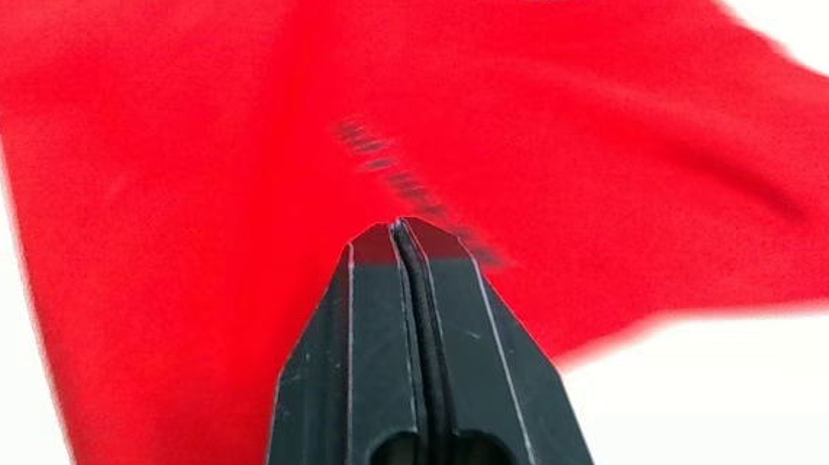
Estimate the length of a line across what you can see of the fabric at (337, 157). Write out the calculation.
Real size ≈ 20.0 cm
Edges: (30, 276), (720, 9)
Size in the image = √((720 − 30)² + (276 − 9)²) = 740 px
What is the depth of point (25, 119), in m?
0.158
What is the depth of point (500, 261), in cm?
11.5
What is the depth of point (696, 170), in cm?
12.9
